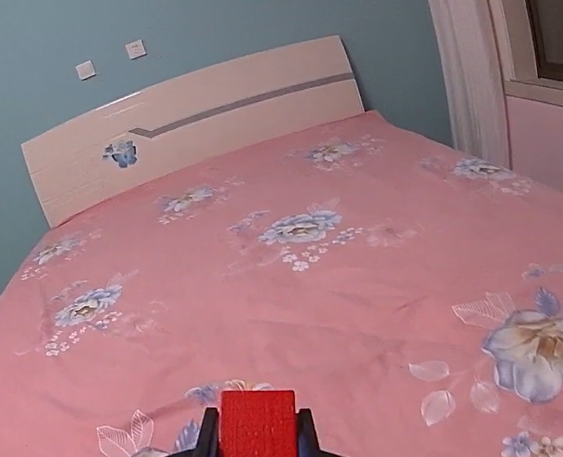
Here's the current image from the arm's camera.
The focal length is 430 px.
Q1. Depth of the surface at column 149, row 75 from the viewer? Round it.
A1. 206 cm

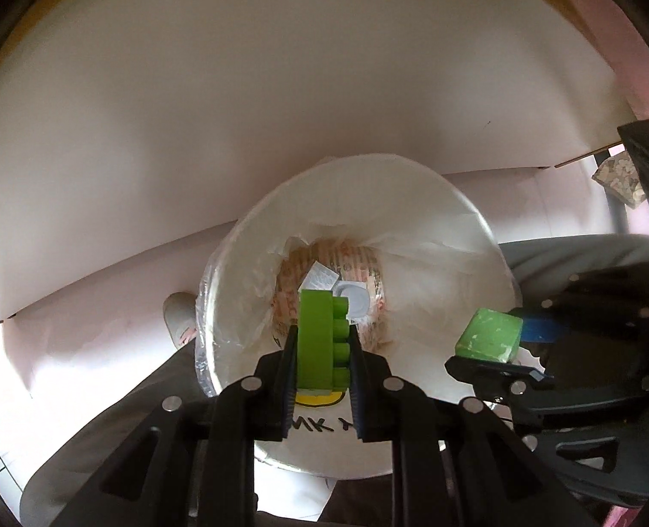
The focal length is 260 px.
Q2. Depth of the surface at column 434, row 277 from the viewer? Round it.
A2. 28 cm

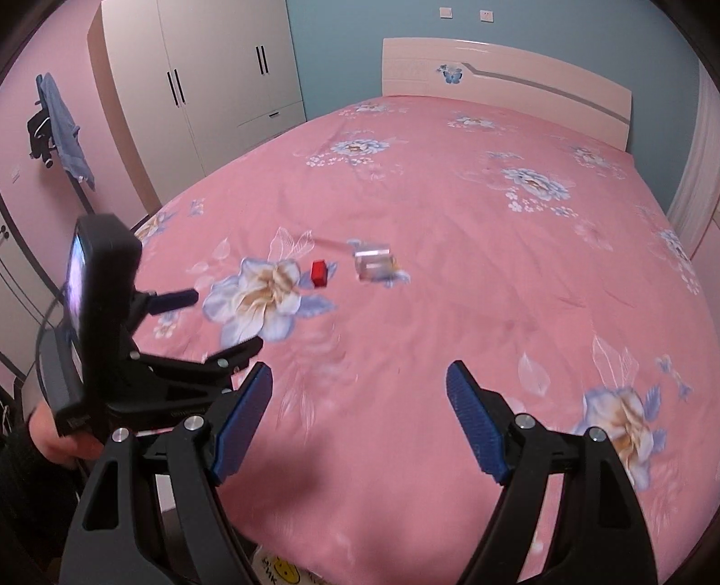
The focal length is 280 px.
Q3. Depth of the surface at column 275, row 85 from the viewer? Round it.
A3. 182 cm

